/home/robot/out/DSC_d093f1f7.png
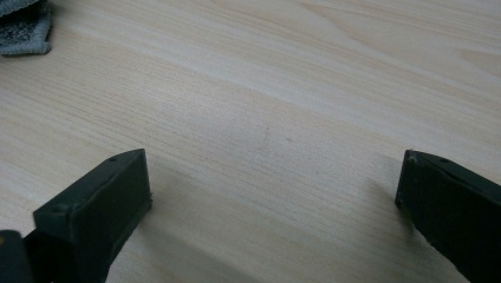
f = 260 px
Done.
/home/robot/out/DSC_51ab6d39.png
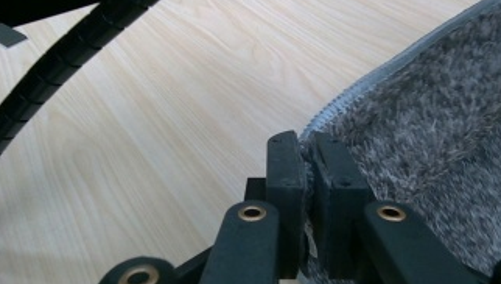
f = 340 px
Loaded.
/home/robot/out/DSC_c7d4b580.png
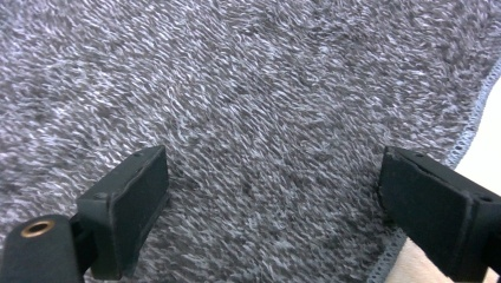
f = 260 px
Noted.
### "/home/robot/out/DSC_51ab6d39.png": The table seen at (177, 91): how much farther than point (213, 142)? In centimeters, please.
3.9 centimetres.

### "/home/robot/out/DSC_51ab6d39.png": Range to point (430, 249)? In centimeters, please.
5.8 centimetres.

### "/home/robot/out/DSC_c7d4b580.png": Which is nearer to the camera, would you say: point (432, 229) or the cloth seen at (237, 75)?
Point (432, 229).

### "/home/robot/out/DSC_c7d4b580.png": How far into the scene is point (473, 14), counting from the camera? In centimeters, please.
12.2 centimetres.

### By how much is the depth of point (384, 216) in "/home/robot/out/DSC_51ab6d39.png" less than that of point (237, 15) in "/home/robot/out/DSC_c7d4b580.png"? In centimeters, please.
5.8 centimetres.

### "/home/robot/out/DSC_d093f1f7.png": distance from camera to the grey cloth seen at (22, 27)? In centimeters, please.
12.9 centimetres.

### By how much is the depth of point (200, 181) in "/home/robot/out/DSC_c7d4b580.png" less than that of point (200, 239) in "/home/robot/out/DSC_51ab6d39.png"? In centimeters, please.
10.5 centimetres.

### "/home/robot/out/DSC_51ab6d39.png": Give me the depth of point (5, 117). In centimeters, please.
11.7 centimetres.

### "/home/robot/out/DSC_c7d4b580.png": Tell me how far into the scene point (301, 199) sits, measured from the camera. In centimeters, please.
9.2 centimetres.

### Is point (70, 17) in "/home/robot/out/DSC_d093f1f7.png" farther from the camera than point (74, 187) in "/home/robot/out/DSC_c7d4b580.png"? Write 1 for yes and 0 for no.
1

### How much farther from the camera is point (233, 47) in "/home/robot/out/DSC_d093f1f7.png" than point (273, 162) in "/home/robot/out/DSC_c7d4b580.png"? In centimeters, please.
3.6 centimetres.

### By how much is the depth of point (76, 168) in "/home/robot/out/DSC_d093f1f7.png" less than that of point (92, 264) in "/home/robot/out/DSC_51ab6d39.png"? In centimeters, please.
9.1 centimetres.

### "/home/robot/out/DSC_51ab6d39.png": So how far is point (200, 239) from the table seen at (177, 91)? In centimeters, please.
13.7 centimetres.

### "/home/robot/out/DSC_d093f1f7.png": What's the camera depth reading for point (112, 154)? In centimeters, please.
10.5 centimetres.

